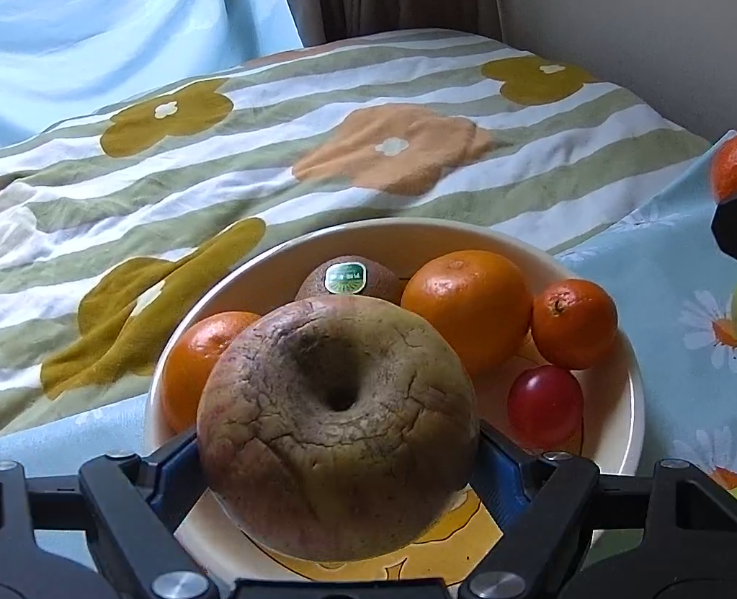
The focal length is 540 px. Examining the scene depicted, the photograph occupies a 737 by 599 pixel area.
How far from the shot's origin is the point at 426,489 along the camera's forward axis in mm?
106

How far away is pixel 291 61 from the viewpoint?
103.0cm

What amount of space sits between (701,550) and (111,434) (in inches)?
9.76

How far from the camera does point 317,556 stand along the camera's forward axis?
0.352 feet

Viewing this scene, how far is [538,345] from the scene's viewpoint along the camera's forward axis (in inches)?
8.17

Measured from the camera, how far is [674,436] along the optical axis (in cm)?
20.8

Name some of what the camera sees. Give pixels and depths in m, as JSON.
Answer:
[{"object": "bowl", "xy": [632, 409], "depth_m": 0.181}, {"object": "quilt", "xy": [204, 149], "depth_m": 0.823}, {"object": "kiwi", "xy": [348, 279], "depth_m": 0.236}]

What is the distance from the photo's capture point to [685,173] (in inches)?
14.51

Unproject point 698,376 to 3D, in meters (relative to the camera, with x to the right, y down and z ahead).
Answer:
(0.164, 0.037, 0.228)

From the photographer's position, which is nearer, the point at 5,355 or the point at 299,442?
the point at 299,442

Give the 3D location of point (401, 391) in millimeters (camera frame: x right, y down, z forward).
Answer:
(7, 19, 113)

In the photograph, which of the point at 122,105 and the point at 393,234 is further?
the point at 122,105

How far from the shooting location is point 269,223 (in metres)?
0.62

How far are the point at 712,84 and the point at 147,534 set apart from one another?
3.527ft

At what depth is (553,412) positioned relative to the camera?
0.20 meters

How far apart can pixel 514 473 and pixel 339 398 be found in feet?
0.14

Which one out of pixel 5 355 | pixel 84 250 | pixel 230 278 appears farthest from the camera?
pixel 84 250

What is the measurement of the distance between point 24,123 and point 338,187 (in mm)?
1083
